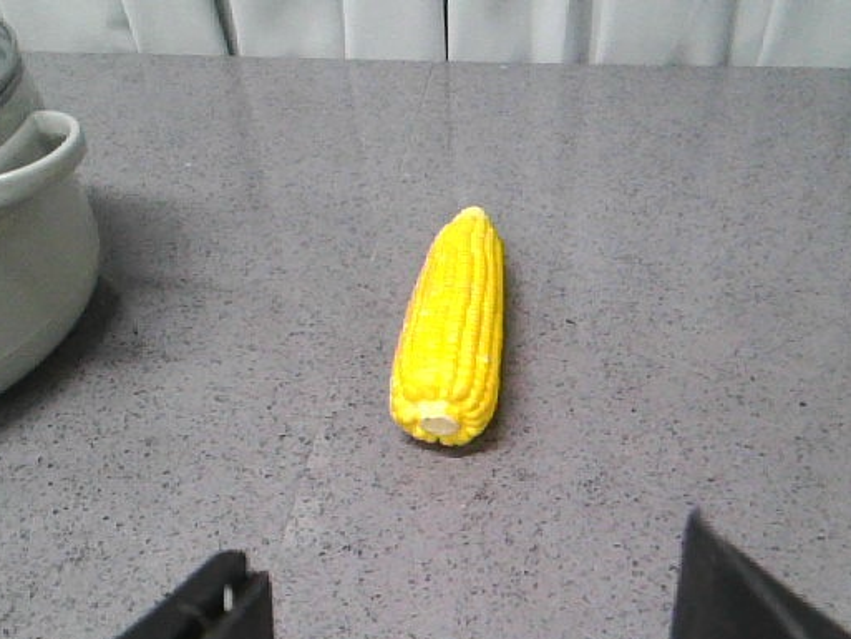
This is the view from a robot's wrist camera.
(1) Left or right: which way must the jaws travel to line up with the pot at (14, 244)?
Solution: Left.
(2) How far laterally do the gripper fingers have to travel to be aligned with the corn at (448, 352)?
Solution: Left: 0.7 cm.
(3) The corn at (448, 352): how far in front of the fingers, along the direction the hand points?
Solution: 25.6 cm.
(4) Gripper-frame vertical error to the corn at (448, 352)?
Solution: Down: 4.9 cm.
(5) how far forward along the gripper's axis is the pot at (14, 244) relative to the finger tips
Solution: 27.4 cm.
